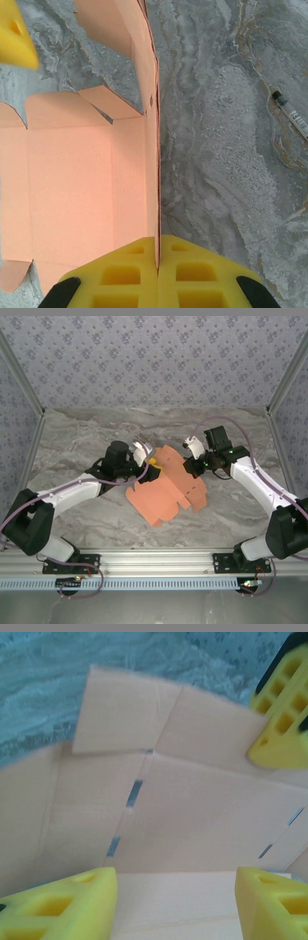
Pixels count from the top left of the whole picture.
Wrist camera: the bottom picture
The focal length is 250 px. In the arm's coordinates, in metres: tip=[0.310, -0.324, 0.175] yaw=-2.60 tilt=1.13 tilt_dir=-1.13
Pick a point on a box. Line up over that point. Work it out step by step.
Box: pixel (208, 818)
Where the gripper would land: (143, 934)
Error right in the image ≈ 0.034 m
Error up in the image ≈ 0.062 m
Image right, in the arm's axes = (cos(yaw), sin(yaw)) = (cos(-2.60), sin(-2.60)) = (-0.857, -0.516)
Image up, in the arm's axes = (-sin(yaw), cos(yaw)) = (0.516, -0.857)
Move = error right × image right + error up × image up = 0.034 × (-0.857, -0.516) + 0.062 × (0.516, -0.857) = (0.003, -0.071) m
Goal = tip + move = (0.310, -0.324) + (0.003, -0.071) = (0.313, -0.395) m
Length of the move = √(0.003² + (-0.071)²) = 0.071 m
Already lined up (within 0.02 m)? 0.071 ≥ 0.02, so no
